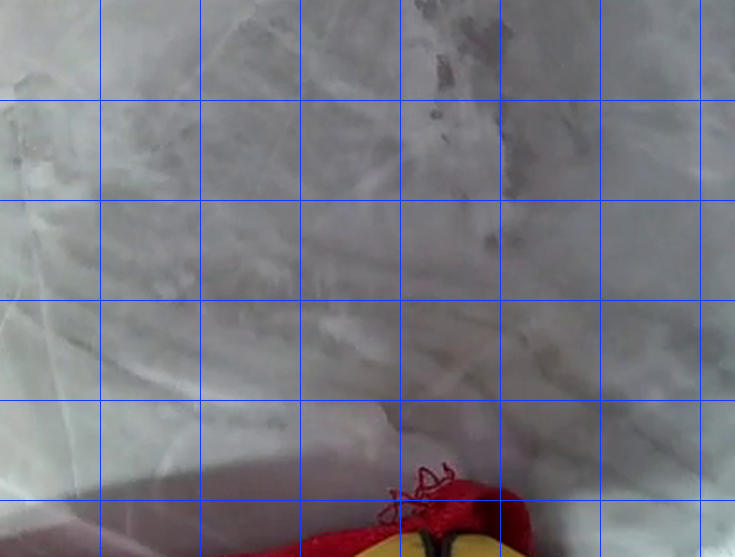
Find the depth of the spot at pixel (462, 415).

10.1 centimetres or so.

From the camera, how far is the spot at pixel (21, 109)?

About 10.1 centimetres.

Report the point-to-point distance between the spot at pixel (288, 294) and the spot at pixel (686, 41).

Close to 5.9 centimetres.

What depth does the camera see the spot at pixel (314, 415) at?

It's roughly 10.5 centimetres from the lens.

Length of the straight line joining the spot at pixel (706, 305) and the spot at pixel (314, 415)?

I get 5.4 centimetres.

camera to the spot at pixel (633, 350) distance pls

9.5 centimetres or so.

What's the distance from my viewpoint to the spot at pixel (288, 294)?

Looks like 10.1 centimetres.

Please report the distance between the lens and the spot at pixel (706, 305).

About 9.2 centimetres.

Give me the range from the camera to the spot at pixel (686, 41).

It's about 8.4 centimetres away.

